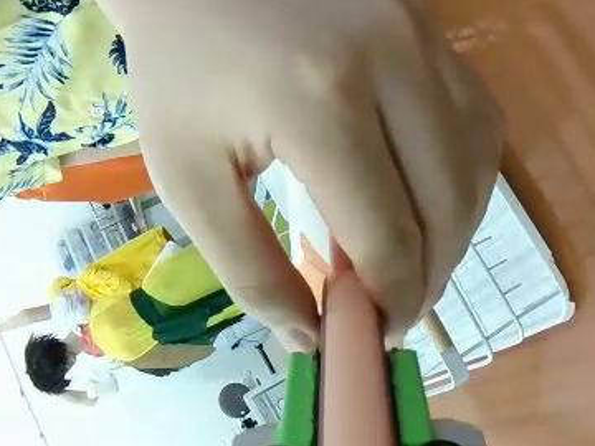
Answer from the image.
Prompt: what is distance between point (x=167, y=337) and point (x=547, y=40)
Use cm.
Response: 217.3 cm.

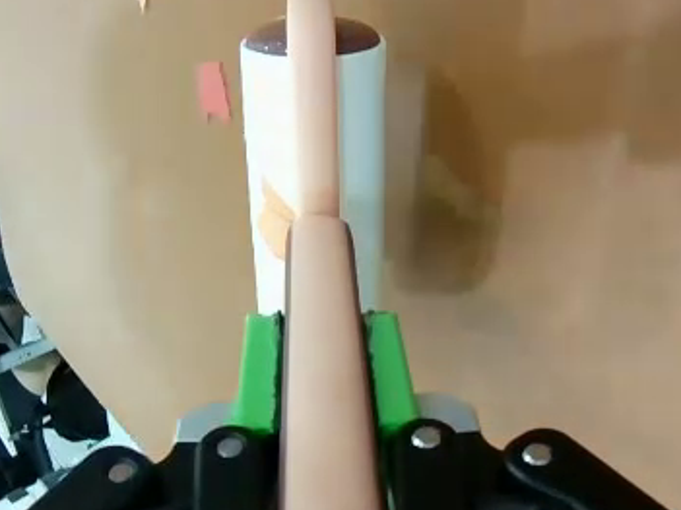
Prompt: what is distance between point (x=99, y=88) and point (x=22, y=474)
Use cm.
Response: 246.1 cm.

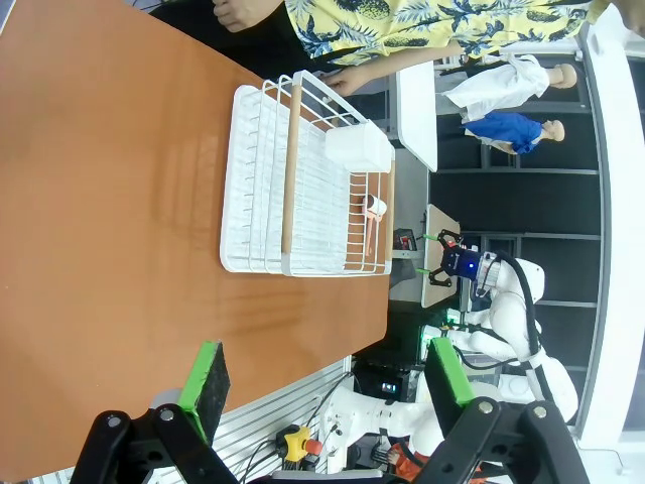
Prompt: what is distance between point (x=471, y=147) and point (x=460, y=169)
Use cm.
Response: 29.2 cm.

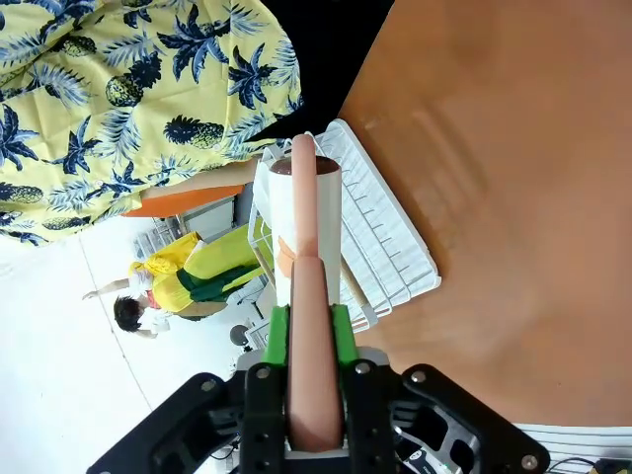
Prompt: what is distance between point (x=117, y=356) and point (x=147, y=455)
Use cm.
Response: 495.2 cm.

